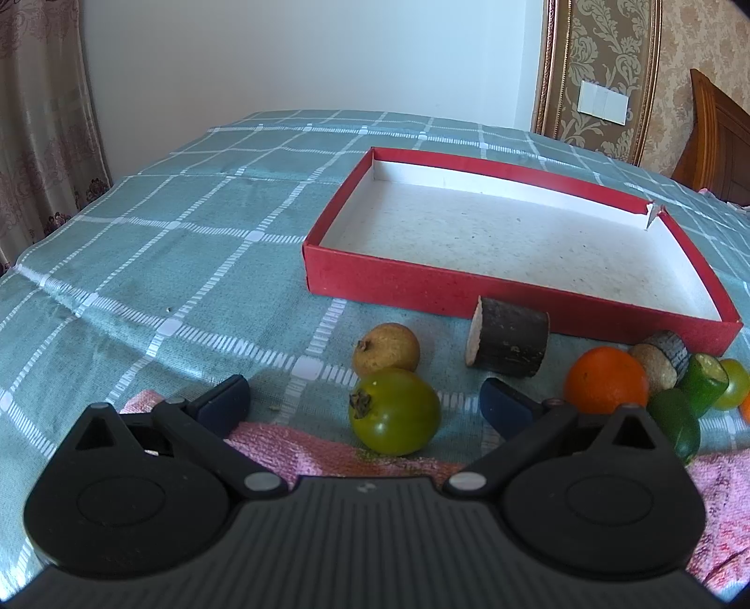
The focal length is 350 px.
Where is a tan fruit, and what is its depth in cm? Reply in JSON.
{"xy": [389, 345], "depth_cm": 14.8}
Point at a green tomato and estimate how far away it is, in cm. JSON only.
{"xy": [394, 409], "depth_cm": 11.9}
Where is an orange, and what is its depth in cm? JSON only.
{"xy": [605, 379], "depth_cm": 11.9}
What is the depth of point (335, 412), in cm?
14.8
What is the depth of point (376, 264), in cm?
18.0
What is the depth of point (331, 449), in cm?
12.3
